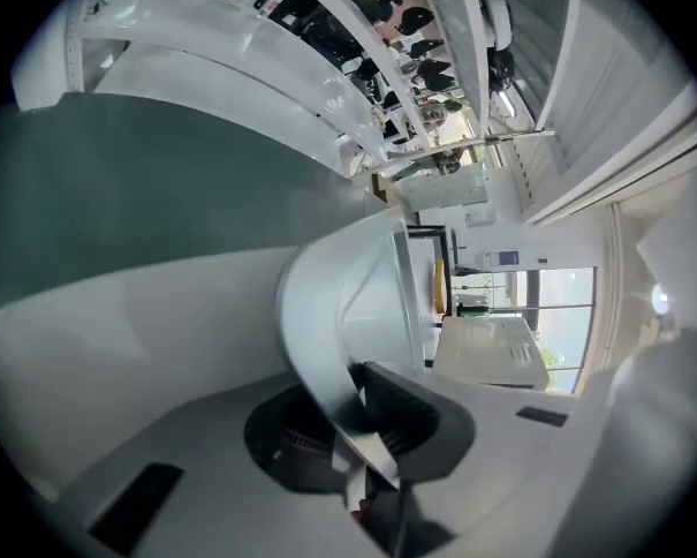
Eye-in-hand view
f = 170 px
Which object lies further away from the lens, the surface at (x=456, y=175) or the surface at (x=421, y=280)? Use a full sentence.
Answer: Of the surface at (x=456, y=175) and the surface at (x=421, y=280), the one with the larger depth is the surface at (x=456, y=175).
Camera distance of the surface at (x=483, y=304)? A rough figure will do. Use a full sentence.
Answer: The surface at (x=483, y=304) is at a depth of 3.4 m.
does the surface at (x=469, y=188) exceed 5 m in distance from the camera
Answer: no
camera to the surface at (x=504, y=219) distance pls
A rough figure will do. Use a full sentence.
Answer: In this image, the depth of the surface at (x=504, y=219) is roughly 2.9 m.
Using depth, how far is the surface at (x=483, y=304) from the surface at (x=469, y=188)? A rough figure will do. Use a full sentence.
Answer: Measured in 3D, the distance from the surface at (x=483, y=304) to the surface at (x=469, y=188) is 2.6 m.
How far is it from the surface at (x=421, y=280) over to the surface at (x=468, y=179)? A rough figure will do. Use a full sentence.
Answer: The real-world distance between the surface at (x=421, y=280) and the surface at (x=468, y=179) is approximately 4.2 m.
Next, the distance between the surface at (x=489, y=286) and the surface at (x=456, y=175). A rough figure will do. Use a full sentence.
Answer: The distance from the surface at (x=489, y=286) to the surface at (x=456, y=175) is 2.6 m.
